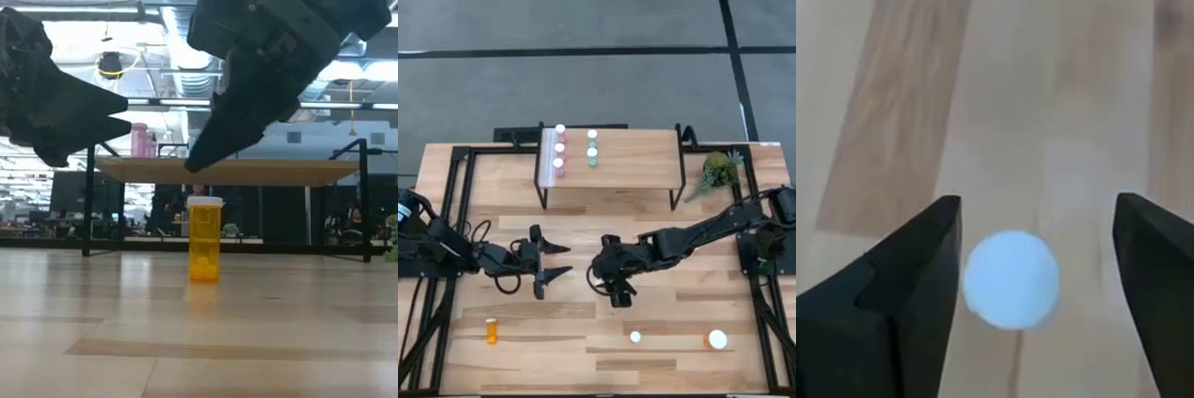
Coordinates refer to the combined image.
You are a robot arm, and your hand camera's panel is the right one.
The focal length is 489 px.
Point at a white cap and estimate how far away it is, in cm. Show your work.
Position in the image: (1011, 278)
Opposite edges: (1011, 230), (1011, 329)
Apparent size = 329 - 230 = 99 px
True size ≈ 2.6 cm
Distance from the camera = focal length * true size / apparent size = 489 * 2.6 / 99 = 12.8 cm
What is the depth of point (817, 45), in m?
0.231
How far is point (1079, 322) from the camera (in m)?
0.186
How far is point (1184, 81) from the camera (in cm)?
21.9
